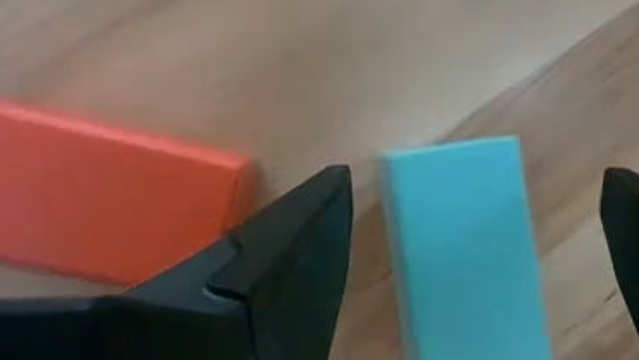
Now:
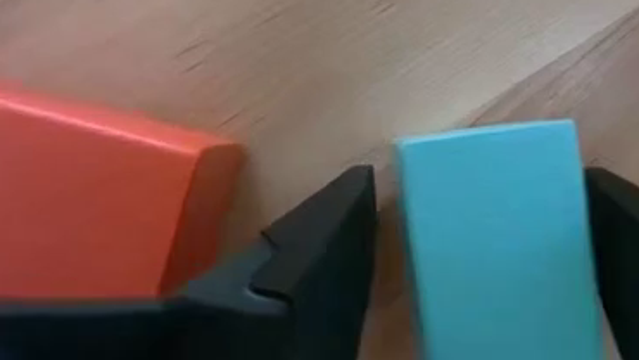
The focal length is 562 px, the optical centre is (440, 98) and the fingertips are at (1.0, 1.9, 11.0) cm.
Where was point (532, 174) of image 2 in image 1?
[487, 181]
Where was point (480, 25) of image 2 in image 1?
[450, 61]
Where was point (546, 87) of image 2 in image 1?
[501, 110]
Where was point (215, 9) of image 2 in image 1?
[239, 52]
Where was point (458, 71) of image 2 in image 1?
[433, 99]
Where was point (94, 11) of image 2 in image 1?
[140, 55]
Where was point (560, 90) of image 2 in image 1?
[512, 113]
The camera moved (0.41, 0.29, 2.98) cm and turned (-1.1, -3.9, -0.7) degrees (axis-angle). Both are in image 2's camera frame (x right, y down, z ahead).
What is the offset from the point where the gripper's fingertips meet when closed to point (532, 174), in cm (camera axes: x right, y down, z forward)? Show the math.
Same point in image 1: (487, 181)
Lens distortion: small
Without the rotation = (487, 181) rotated by (1.1, 3.9, 0.7) degrees = (525, 171)
Parallax in x = 525 - 532 = -7 px, too small to triangulate
Depth by eye ~ 9.0 cm
Right of the camera = (x - centre x) * depth / focal length = (532 - 440) * 9.0 / 562 = 1.5 cm
Down from the camera = (y - centre y) * depth / focal length = (174 - 98) * 9.0 / 562 = 1.2 cm
Offset = (right, down, depth) - fingertips = (1.5, 1.2, 9.0) - (1.0, 1.9, 11.0) = (0.5, -0.7, -2.0) cm
If I closed now, would that point be between the fingertips? maybe
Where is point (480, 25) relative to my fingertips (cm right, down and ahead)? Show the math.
Same point in image 1: (450, 61)
Lens distortion: small
Without the rotation = (450, 61) rotated by (1.1, 3.9, 0.7) degrees = (489, 50)
Parallax in y = 50 - 25 = 25 px
Pixels from centre = 50 - 98 = -48 px
Depth = (focal length * move down - pixels from centre * move ahead) / parallax = (562 * 0.29 - (-48) * 2.98) / 25 = (162.98 - (-143.04)) / 25 = 306.02 / 25 = 12.2 cm
Right of the camera = (x - centre x) * depth / focal length = (480 - 440) * 12.2 / 562 = 0.9 cm
Down from the camera = (y - centre y) * depth / focal length = (25 - 98) * 12.2 / 562 = -1.6 cm
Offset = (right, down, depth) - fingertips = (0.9, -1.6, 12.2) - (1.0, 1.9, 11.0) = (-0.1, -3.5, 1.2) cm
If I closed now, would that point be between the fingertips? no
